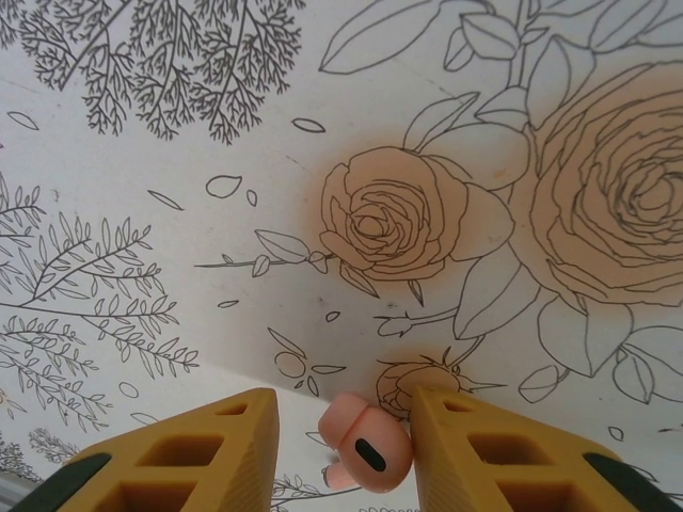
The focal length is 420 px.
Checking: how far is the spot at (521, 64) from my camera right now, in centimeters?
6.2
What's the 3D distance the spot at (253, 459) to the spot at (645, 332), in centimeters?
7.1
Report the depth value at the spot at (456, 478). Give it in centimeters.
6.1
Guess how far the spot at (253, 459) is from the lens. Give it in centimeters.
7.1
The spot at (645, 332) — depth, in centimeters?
7.3
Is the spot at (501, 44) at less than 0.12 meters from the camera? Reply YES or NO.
YES.
